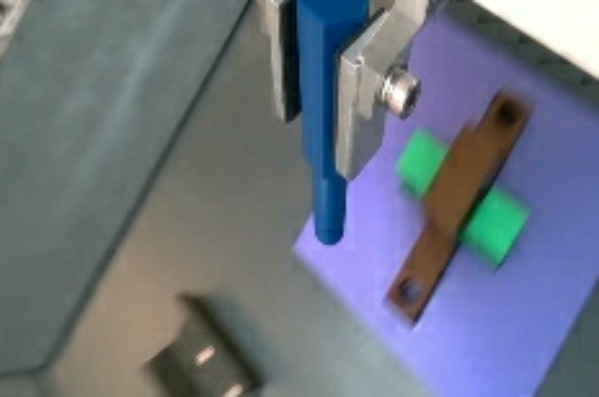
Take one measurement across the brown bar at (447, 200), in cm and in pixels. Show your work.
True size: about 3.6 cm
Endpoints: (426, 189), (471, 214)
Size in pixels = sqrt((471 - 426)^2 + (214 - 189)^2) = 51 px
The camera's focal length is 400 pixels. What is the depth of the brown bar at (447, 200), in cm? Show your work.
Depth = focal length * true size / size in pixels = 400 * 3.6 / 51 = 28.2 cm
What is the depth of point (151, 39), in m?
0.526
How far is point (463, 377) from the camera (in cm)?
34.8
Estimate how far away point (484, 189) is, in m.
0.322
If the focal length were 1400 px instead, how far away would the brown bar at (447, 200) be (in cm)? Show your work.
Depth = focal length * true size / size in pixels = 1400 * 3.6 / 51 = 98.8 cm
